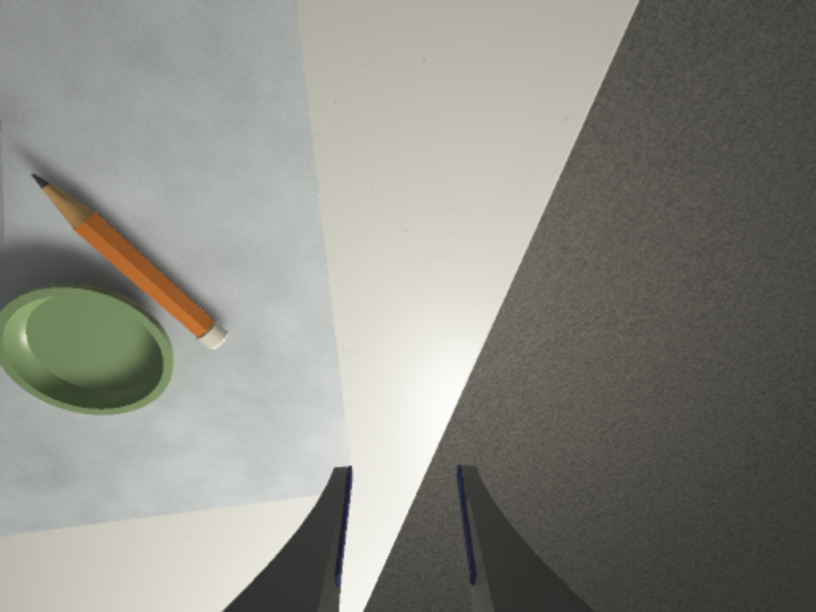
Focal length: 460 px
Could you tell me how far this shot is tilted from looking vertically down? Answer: About 32 degrees.
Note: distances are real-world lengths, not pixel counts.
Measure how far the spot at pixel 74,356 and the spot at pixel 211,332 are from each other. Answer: About 6 centimetres.
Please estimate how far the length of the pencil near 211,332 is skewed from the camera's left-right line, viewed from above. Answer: About 58 degrees.
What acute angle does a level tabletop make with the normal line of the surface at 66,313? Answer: About 90 degrees.
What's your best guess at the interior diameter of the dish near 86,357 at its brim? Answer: About 6 centimetres.
